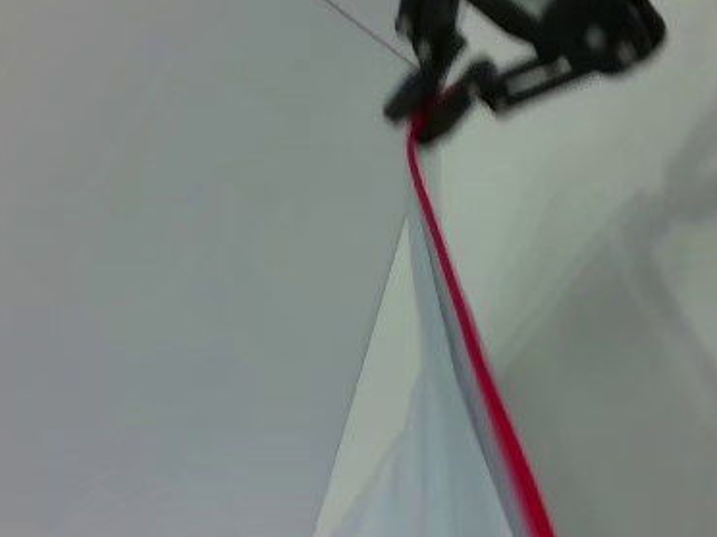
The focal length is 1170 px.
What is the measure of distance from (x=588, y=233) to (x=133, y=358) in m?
0.201

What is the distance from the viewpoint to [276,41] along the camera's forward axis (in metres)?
0.633

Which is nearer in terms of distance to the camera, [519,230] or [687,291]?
[687,291]

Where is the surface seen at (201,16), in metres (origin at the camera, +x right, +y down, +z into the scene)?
(-0.081, -0.131, 0.606)

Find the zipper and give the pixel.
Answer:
(504, 451)

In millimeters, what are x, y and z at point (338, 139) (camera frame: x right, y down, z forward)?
(-11, -70, 635)

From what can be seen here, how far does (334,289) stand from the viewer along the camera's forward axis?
0.597 meters

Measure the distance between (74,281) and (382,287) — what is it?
17.7 centimetres

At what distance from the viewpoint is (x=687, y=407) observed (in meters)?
0.366

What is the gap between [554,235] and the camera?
1.608 ft

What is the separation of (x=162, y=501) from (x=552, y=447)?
6.86 inches

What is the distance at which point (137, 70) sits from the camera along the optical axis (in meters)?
0.568

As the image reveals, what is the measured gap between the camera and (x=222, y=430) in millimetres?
528

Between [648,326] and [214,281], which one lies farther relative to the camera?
[214,281]

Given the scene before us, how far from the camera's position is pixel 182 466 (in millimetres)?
508

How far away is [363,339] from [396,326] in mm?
24

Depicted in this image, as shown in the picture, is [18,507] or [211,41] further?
[211,41]

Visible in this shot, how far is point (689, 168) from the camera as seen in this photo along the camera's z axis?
1.399 ft
